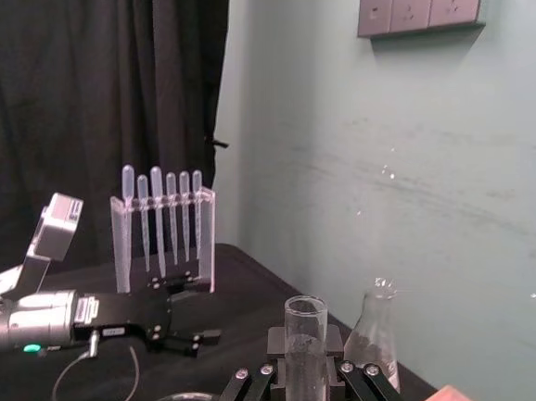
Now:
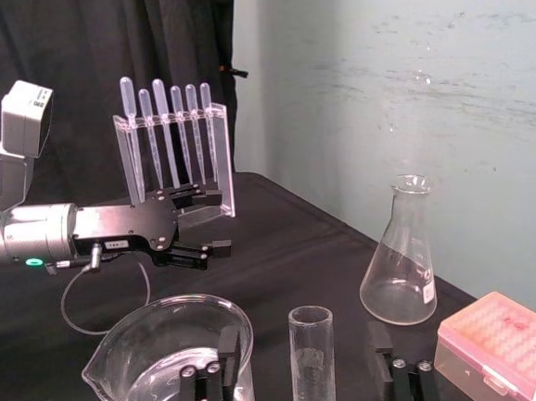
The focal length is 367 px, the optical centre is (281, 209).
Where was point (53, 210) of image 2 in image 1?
[57, 298]
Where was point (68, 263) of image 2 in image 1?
[60, 346]
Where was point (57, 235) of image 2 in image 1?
[59, 323]
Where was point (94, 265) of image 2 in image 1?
[92, 353]
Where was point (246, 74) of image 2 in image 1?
[226, 145]
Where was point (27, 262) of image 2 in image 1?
[25, 348]
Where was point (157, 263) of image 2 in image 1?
[149, 350]
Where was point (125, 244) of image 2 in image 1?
[122, 331]
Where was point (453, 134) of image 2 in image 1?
[412, 225]
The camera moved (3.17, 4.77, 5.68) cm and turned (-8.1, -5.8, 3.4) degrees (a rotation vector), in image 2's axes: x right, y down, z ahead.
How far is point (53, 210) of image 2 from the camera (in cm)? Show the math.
Match in image 1: (57, 298)
Lens distortion: small
Without the rotation = (57, 298) rotated by (8.1, 5.8, -3.4) degrees = (114, 252)
Shift in x = 114 − 53 = 61 px
Pixels from centre = 114 − 281 = -167 px
Depth = (focal length × move right − pixels from centre × move ahead) ÷ shift = (367 × 3.17 − (-167) × 5.68) ÷ 61 = (1163.39 − (-948.56)) ÷ 61 = 2111.95 ÷ 61 = 34.6 cm
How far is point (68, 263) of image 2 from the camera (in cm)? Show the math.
Match in image 1: (60, 346)
Lens distortion: small
Without the rotation = (60, 346) rotated by (8.1, 5.8, -3.4) degrees = (122, 295)
Shift in x = 122 − 68 = 54 px
Pixels from centre = 122 − 281 = -159 px
Depth = (focal length × move right − pixels from centre × move ahead) ÷ shift = (367 × 3.17 − (-159) × 5.68) ÷ 54 = (1163.39 − (-903.12)) ÷ 54 = 2066.51 ÷ 54 = 38.3 cm
